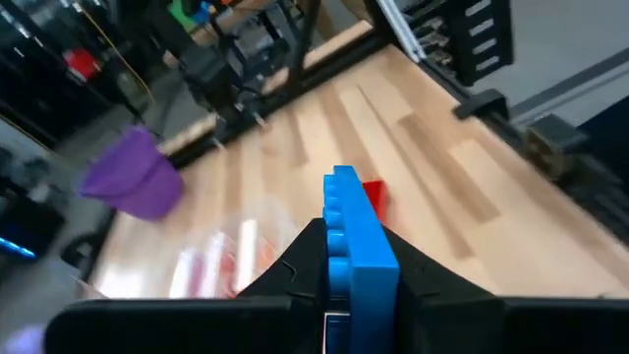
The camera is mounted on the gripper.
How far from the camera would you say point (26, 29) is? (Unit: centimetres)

398.5

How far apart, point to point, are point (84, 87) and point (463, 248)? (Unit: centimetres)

570.4

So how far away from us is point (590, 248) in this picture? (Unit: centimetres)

27.0

